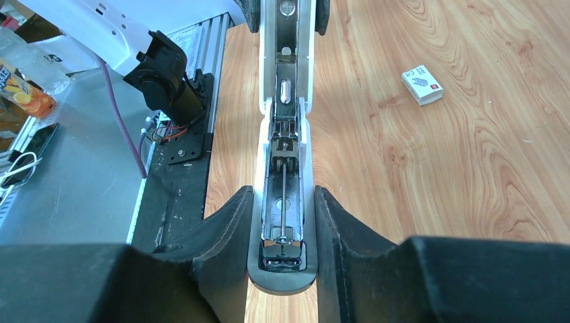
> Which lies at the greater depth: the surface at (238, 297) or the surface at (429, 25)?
The surface at (429, 25)
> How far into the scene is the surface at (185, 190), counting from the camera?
44.8 centimetres
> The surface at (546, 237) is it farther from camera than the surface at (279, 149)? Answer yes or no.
Yes
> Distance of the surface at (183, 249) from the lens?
7.0 centimetres
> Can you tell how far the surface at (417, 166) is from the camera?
34.4 centimetres
